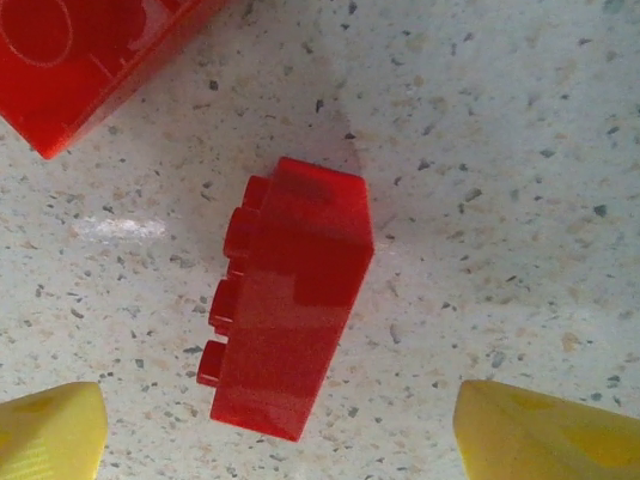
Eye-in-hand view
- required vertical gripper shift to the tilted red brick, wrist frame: Up: 26 mm
